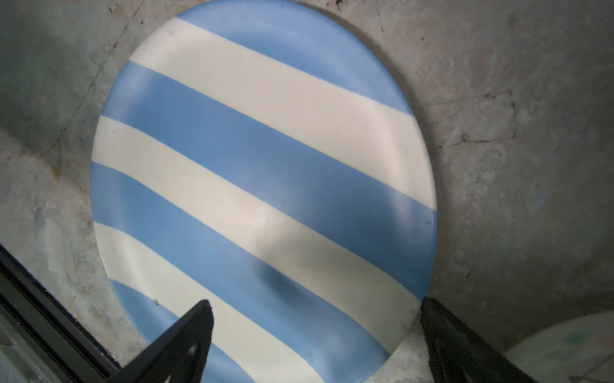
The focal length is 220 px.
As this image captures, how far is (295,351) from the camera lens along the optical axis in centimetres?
11.4

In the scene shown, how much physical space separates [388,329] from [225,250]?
0.300 ft

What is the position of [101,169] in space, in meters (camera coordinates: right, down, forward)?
(-0.135, -0.011, 0.136)

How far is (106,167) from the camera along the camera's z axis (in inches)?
5.33

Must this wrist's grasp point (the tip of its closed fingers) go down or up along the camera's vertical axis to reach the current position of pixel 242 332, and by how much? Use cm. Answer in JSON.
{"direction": "down", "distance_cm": 2.6}

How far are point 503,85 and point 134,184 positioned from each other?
19.8 cm

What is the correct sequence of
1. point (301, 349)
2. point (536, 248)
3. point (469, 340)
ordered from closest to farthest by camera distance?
point (469, 340), point (536, 248), point (301, 349)

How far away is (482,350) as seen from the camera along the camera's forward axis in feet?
0.214

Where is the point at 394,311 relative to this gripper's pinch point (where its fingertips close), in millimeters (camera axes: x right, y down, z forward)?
(37, 2, 5)

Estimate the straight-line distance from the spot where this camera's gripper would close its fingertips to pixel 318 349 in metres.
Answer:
0.032

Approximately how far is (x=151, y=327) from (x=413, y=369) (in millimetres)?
159

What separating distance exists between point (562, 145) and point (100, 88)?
25.2cm

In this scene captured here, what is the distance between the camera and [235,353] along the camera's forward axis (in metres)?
0.125

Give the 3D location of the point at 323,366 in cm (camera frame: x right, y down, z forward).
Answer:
(0.4, 8.5, 11.0)

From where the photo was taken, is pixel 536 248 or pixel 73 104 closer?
pixel 536 248

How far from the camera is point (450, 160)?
0.095m

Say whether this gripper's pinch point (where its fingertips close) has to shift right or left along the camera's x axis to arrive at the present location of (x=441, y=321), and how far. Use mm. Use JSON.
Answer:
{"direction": "right", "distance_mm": 47}

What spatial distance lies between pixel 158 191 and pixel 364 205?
0.122 metres

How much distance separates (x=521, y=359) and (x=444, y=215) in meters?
0.063

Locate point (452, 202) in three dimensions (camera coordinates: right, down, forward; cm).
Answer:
(6.1, 0.6, 9.6)

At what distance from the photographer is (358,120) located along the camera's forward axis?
0.098 metres

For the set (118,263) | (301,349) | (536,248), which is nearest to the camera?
(536,248)

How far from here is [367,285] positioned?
102 mm

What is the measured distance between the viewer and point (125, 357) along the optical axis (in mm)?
163

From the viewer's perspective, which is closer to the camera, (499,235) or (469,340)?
(469,340)

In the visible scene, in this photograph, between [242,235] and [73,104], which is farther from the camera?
[73,104]

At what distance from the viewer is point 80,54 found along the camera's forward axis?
0.146 metres
